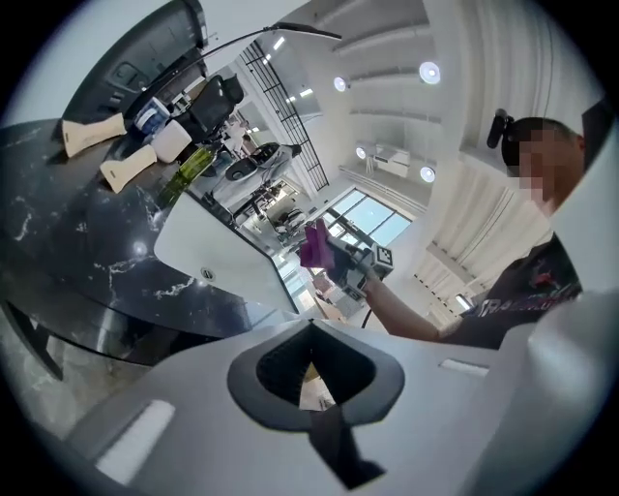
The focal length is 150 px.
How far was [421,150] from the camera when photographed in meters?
3.272

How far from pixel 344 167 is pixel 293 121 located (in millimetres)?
2836

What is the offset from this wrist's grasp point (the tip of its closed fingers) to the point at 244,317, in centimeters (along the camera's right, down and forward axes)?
(-12.5, 7.2, 12.6)

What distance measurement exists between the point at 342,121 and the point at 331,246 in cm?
624.5

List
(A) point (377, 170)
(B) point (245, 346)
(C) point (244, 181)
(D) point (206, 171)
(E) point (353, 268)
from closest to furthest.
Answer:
1. (B) point (245, 346)
2. (E) point (353, 268)
3. (D) point (206, 171)
4. (C) point (244, 181)
5. (A) point (377, 170)

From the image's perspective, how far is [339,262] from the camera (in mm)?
389

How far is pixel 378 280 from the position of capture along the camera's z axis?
1.163 ft

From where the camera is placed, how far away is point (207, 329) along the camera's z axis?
0.149 meters

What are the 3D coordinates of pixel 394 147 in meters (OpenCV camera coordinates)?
(2.824, -3.326, 3.897)

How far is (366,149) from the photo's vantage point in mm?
4614

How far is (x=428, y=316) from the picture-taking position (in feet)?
9.468

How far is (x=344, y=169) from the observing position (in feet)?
18.829

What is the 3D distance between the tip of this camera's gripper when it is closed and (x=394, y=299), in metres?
0.305

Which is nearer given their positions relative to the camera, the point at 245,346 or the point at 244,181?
the point at 245,346

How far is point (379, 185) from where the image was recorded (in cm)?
478.5

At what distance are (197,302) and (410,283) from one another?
4426 mm

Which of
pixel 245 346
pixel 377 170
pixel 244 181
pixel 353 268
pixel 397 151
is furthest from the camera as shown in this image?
pixel 377 170

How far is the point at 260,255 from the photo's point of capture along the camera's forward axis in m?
0.619

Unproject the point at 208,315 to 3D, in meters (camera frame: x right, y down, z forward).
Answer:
(-0.138, 0.093, 0.167)

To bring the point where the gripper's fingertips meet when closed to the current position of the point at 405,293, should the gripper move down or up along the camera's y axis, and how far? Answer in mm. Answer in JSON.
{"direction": "down", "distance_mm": 1153}

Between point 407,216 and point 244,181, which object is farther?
point 407,216

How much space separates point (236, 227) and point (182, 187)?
0.806 ft

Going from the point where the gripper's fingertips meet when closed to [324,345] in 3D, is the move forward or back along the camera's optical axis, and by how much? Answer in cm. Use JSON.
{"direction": "back", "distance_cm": 2.5}

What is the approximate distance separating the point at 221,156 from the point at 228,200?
5.967 ft

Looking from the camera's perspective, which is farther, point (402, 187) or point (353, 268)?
point (402, 187)

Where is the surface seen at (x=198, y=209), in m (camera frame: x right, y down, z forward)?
(-0.328, -0.112, 0.366)

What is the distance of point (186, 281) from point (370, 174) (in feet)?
20.650
